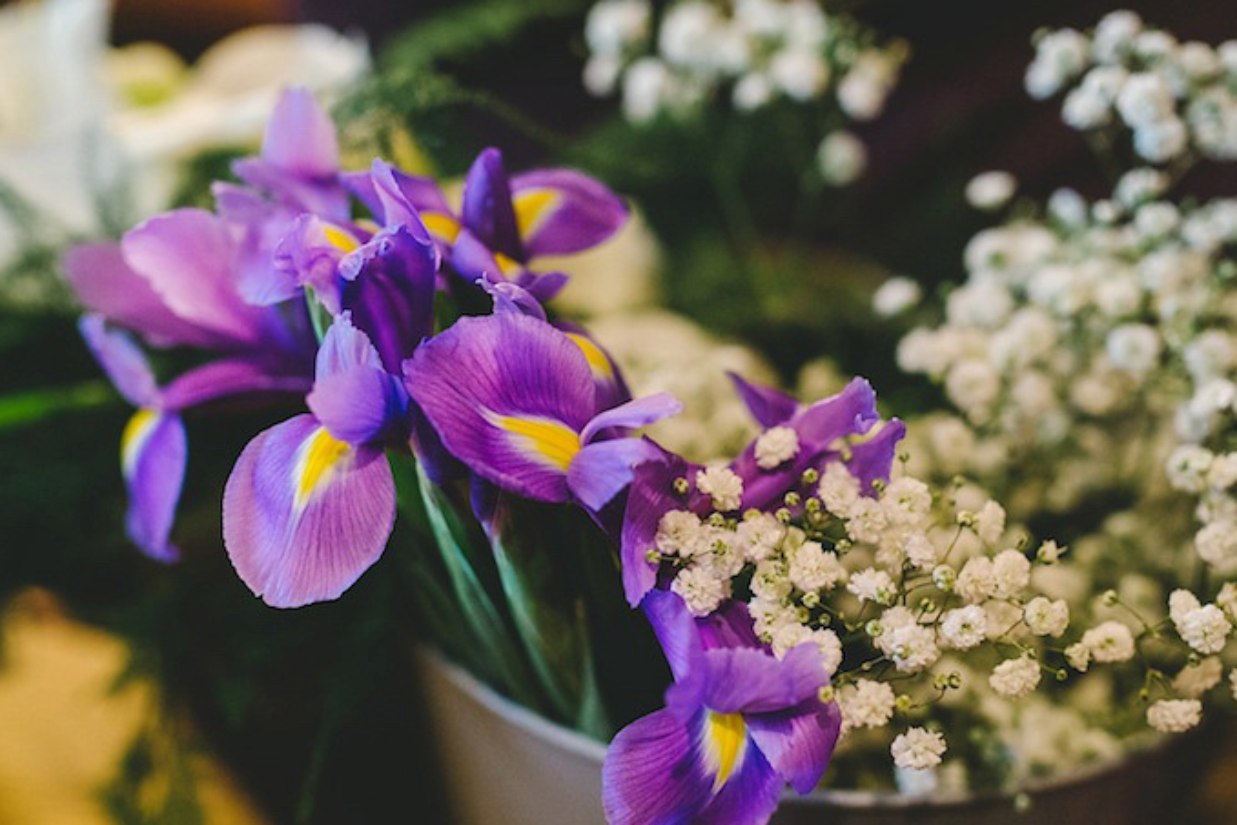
**Question:** Range to the point at 314,181, in millimeters?
**Answer:** Depth: 363mm.

**Question:** checking depth order, the white flower cluster at pixel 911,621 or the gypsophila sprig at pixel 742,61 nearer the camera?
**Answer:** The nearer one is the white flower cluster.

**Question:** Can you see whether the violet iris bloom at pixel 192,315 or the purple flower cluster at pixel 461,412 is farther from the camera?
**Answer:** The violet iris bloom is the farther one.

**Question:** The point at 259,824 vs the white container rim, which is nearer the lens?
**Answer:** The closer one is the white container rim.

**Question:** For this image, is the camera closer to the purple iris flower at pixel 317,481 or not, when compared with the point at 1075,463? (Y/N)
**Answer:** Y

**Question:** Find the real distance, not the image one, between the white flower cluster at pixel 911,621 and the gypsophila sprig at pixel 742,61. I need it in millimeters.
**Answer:** Best guess: 191mm.

**Question:** At what distance from the camera does the point at 775,468 appear, in millimeters?
**Answer:** Roughly 323mm from the viewpoint.

